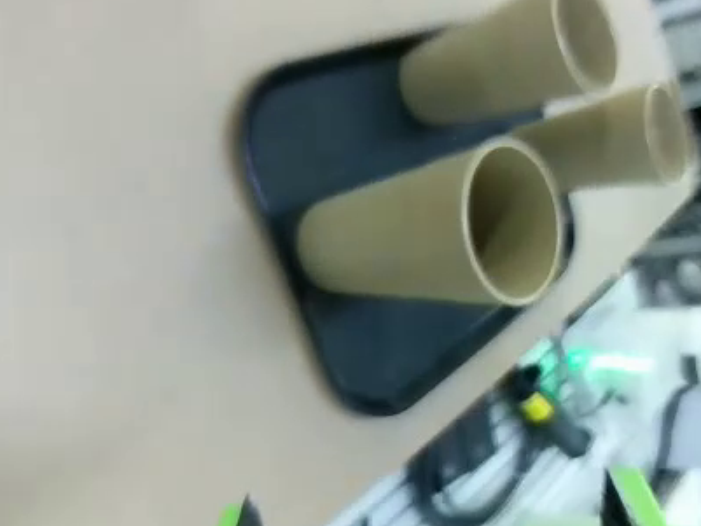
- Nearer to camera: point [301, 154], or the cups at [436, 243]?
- the cups at [436, 243]
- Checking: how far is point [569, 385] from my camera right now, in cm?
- 87.5 centimetres
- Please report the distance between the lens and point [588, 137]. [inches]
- 19.2 inches
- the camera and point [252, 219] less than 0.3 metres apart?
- no
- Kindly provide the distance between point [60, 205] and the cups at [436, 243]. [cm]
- 20.6 centimetres
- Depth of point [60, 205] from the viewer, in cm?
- 32.8 centimetres
